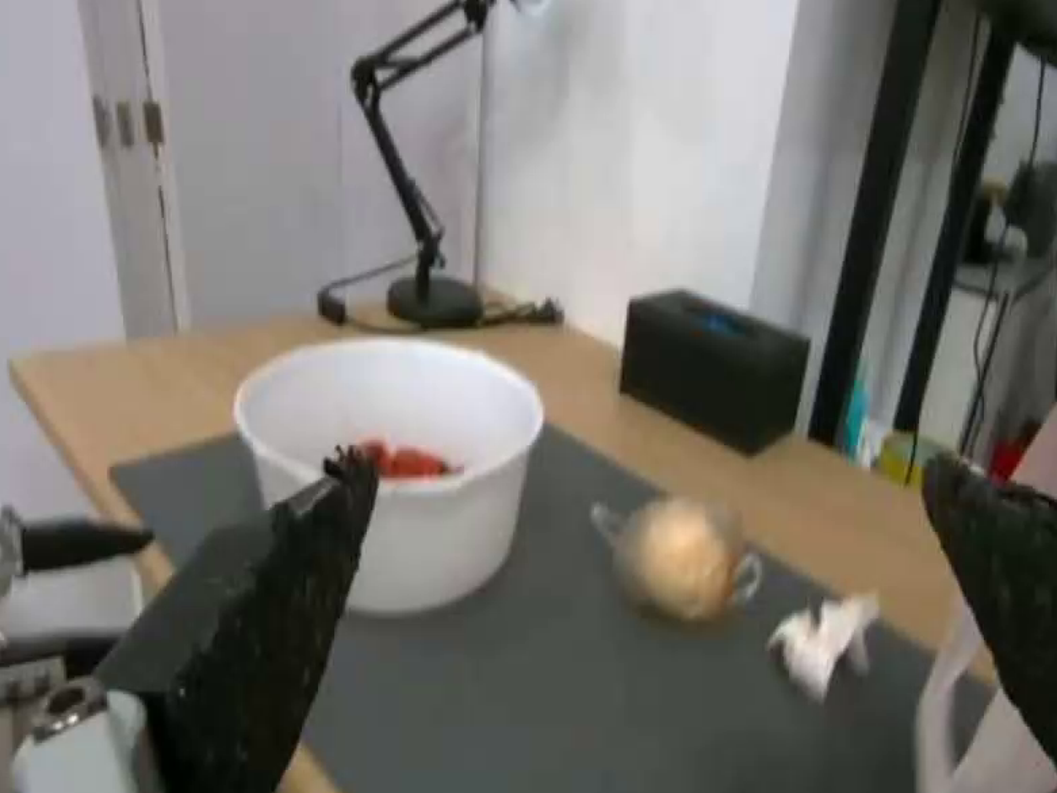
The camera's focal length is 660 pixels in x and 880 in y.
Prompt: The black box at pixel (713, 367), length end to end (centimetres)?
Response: It's about 23.1 cm long.

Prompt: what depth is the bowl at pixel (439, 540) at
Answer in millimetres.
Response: It's 450 mm away.

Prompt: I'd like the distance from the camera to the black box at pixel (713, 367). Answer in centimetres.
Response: It's about 79.6 cm away.

